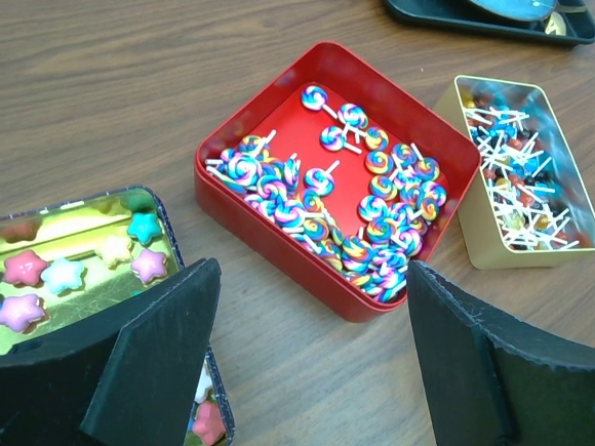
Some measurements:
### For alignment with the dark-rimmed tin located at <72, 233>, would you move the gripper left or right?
left

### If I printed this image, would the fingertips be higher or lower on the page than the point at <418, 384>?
higher

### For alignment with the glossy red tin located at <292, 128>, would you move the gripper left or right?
left

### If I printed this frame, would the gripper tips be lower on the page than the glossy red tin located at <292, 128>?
yes

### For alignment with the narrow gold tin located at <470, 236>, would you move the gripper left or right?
right

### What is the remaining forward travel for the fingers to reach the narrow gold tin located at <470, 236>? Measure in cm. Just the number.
14.3

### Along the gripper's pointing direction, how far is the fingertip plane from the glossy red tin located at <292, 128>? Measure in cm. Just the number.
22.4

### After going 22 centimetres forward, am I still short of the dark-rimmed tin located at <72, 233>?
no

